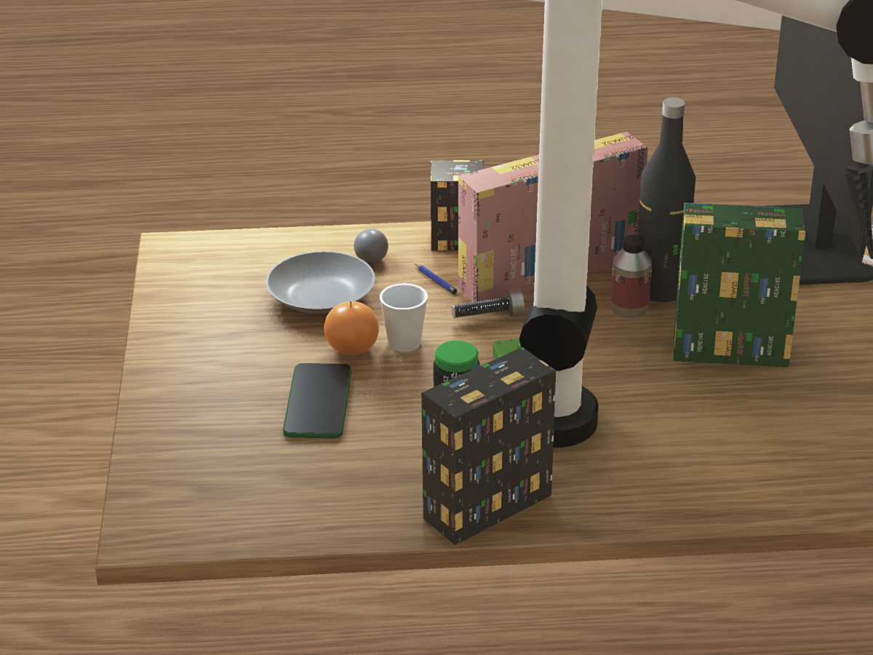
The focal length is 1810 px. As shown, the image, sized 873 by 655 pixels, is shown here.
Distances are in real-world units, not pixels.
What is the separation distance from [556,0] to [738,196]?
7.296 ft

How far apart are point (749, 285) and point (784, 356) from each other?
0.407 ft

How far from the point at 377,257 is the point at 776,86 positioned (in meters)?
0.707

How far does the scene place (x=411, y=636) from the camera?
9.718 feet

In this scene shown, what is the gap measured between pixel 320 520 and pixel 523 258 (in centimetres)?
58.2

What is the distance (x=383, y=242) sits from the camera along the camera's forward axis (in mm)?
2682

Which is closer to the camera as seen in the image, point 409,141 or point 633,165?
point 633,165

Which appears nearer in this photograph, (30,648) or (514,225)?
(514,225)

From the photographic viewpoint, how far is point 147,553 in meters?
2.161

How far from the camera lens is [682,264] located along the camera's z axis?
7.877 ft

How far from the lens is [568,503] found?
87.89 inches

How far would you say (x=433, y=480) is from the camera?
2.155 meters

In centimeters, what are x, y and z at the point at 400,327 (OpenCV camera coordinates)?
(-4.9, 0.1, 248.3)

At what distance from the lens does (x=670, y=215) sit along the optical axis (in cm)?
253.2

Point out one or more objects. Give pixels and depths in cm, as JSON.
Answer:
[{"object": "bolt", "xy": [492, 306], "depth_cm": 256.3}, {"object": "bottle", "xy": [666, 202], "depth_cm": 252.2}]

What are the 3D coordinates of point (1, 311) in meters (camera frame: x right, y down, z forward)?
(-0.908, -0.033, 3.782)

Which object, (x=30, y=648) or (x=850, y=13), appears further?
(x=30, y=648)

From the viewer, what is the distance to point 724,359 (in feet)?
8.128
